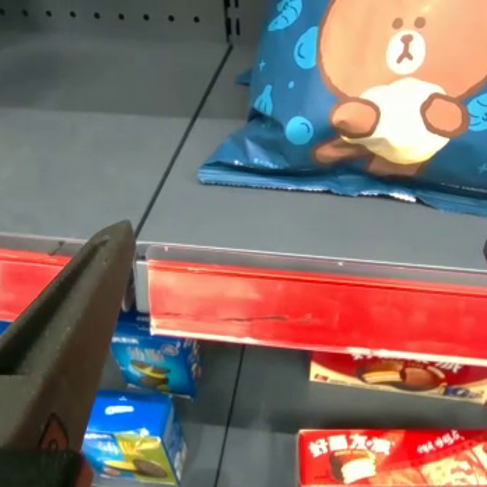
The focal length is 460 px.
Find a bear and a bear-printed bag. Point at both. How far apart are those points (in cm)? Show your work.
Bear: pixel (409, 51), depth ≈ 23.5 cm
Bear-printed bag: pixel (405, 100), depth ≈ 23.5 cm
Offset across the image ≈ 2.5 cm
Depth offset = 23.5 − 23.5 = 0.0 cm
Straight-line distance = √(offset across the image² + depth offset²) = √(2.5² + 0.0²) = 2.5 cm
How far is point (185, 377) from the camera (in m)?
0.590
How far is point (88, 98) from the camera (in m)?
0.362
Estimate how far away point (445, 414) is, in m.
0.613
